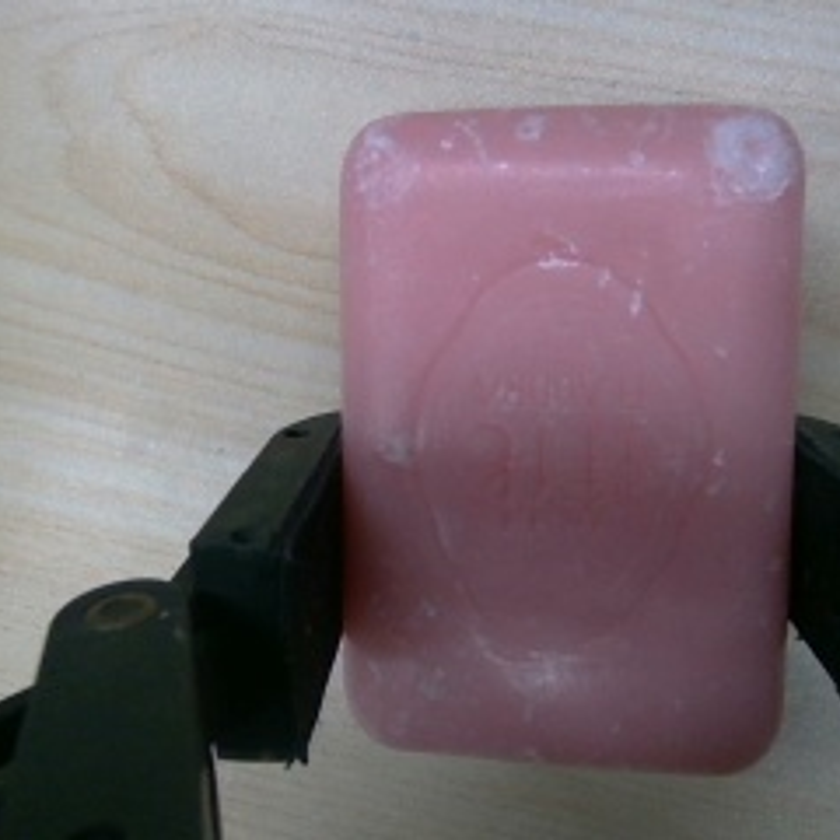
[request] Planning a pinch grasp: is the pink soap bar narrower than the 2 centimetres finger gap? Return a boolean.
[reply] False
